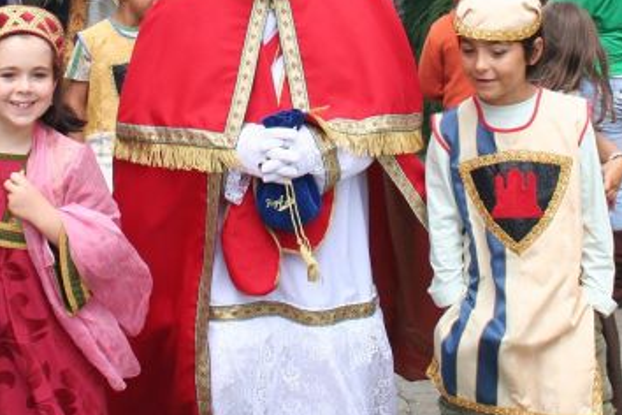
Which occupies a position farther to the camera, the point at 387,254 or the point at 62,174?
the point at 387,254

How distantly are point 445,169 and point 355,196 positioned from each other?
0.33 metres

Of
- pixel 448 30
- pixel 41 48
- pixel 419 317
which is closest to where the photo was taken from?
pixel 41 48

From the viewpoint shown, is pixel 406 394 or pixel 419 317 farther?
pixel 406 394

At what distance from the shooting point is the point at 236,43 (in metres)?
3.91

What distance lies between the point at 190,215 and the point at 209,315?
265mm

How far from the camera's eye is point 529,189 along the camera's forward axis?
368 cm

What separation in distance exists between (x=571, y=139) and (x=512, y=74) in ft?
0.72

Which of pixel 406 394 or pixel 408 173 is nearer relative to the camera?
pixel 408 173

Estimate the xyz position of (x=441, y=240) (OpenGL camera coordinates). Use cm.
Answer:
(32, -8, -379)

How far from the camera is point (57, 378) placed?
3.57 meters

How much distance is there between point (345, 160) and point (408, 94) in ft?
0.89

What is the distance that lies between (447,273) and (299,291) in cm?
42

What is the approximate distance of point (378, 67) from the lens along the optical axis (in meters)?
3.94

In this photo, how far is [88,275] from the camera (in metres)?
3.54

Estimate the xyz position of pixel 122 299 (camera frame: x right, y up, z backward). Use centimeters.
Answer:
(-45, -22, -366)

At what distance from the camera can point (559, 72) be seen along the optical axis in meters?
4.62

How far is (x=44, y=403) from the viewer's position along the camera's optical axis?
353cm

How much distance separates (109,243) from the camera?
356 centimetres

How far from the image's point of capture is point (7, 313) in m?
3.54

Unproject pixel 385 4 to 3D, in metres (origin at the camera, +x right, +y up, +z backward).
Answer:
(0.20, 0.53, -4.03)

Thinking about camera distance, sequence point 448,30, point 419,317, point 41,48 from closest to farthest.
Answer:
point 41,48
point 419,317
point 448,30

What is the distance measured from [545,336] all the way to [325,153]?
2.28 feet
